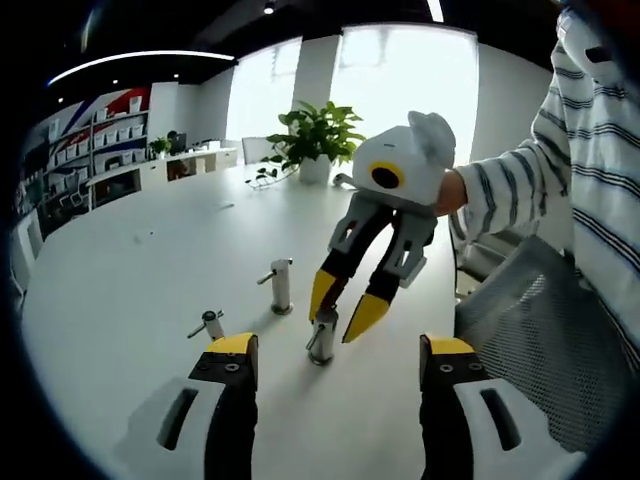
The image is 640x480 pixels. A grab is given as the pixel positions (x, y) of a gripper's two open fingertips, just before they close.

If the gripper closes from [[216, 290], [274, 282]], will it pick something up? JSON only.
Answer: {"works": false, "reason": "finger_hits_object"}

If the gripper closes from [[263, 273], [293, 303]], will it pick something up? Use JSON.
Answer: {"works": true}

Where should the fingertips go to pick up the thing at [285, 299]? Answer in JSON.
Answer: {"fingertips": [[255, 290], [301, 283]]}

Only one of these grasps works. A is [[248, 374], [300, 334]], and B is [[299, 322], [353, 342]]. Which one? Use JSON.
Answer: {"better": "B", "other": "finger_hits_object"}

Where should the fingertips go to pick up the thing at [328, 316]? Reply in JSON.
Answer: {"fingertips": [[311, 314], [338, 364]]}

